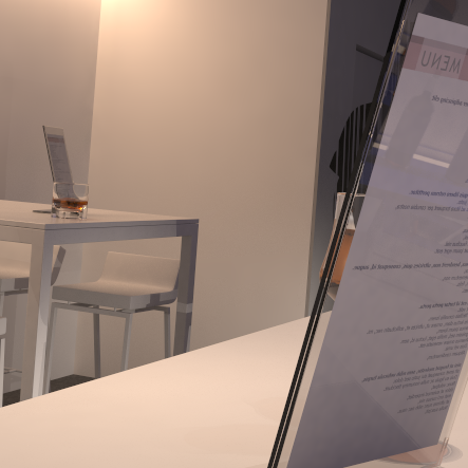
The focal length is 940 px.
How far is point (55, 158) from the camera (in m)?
3.573
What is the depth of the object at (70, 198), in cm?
336.7
